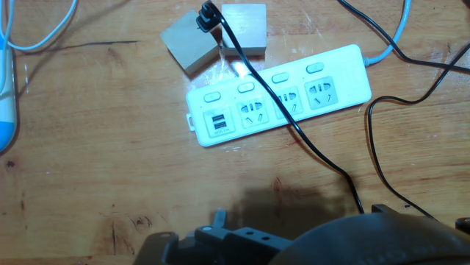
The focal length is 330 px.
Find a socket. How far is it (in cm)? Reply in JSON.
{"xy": [320, 89], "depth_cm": 39.3}
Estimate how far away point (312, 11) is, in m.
0.42
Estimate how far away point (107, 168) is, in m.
0.43
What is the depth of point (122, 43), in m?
0.42
